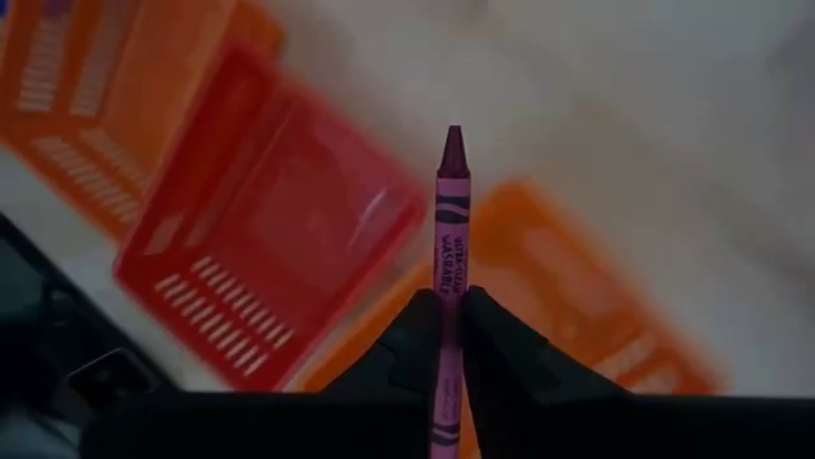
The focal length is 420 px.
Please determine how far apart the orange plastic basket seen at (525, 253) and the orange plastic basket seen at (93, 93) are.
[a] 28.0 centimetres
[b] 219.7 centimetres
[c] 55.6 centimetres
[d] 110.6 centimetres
[a]
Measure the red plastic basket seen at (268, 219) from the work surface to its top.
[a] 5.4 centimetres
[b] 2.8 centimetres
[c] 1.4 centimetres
[a]
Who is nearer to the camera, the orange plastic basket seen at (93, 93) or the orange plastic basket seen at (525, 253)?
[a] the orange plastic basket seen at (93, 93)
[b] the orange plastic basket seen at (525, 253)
[b]
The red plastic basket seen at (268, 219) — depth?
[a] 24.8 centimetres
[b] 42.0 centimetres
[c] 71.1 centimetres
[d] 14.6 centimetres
[a]
